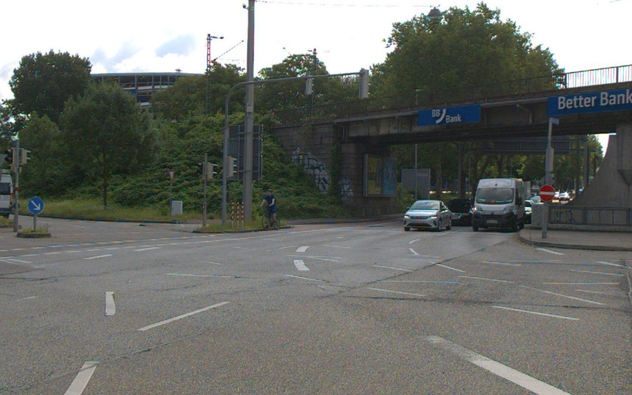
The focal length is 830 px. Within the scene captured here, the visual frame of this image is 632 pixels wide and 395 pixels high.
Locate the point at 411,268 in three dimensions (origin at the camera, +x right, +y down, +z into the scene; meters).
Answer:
(2.58, 1.82, 22.70)

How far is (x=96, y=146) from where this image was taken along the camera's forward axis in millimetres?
55552

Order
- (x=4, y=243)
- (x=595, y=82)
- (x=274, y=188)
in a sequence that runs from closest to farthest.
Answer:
(x=4, y=243)
(x=595, y=82)
(x=274, y=188)

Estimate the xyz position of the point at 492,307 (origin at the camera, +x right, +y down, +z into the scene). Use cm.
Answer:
(275, 164, 1314)

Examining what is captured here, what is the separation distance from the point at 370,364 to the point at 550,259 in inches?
761

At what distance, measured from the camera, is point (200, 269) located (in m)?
22.3

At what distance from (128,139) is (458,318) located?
1826 inches

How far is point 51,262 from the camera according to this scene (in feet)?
83.3

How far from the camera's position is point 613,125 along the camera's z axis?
40552 millimetres

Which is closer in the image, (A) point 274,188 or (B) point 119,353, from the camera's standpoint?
(B) point 119,353

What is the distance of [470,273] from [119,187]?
5018cm

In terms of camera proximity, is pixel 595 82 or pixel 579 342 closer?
pixel 579 342

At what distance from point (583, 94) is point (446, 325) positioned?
107 ft

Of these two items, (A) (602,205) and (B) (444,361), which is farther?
(A) (602,205)

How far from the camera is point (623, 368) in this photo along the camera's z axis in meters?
8.04

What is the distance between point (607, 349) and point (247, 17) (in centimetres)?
3429

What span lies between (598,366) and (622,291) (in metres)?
8.56

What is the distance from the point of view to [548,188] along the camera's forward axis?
31.5 meters

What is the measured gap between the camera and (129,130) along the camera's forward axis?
56.2m

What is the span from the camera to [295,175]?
60125 millimetres

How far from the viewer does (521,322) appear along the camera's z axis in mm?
11360

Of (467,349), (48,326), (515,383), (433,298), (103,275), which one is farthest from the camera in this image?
(103,275)

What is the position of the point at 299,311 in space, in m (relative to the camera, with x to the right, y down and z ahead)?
(-0.26, 1.67, 12.72)
